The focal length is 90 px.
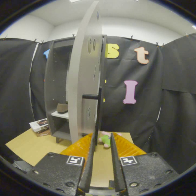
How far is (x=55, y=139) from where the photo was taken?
0.704 m

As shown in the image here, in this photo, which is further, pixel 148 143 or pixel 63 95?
pixel 148 143

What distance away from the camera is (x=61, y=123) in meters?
0.748

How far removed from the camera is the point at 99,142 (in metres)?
0.734

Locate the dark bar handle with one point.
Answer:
[97,114]

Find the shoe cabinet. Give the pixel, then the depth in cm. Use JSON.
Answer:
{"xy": [55, 89], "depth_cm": 64.7}

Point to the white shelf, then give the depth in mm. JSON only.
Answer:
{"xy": [60, 115], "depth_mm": 583}

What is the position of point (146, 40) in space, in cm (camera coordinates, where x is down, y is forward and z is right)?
(-95.2, 85.9, 67.4)

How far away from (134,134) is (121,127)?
9.60 inches

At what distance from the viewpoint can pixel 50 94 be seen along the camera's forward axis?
1.910ft

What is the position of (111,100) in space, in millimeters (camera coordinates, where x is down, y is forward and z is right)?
(30, 1010, 150)

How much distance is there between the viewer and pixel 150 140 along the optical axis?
0.982 meters

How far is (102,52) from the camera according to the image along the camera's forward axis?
445mm

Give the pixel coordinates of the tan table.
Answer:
[31,148]

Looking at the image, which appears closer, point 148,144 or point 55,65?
point 55,65

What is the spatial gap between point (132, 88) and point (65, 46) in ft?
2.731

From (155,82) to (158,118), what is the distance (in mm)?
528

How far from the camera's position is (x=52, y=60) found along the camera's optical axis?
1.749 ft

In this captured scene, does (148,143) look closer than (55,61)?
No

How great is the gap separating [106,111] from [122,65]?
65.0 cm

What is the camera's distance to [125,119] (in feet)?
3.415
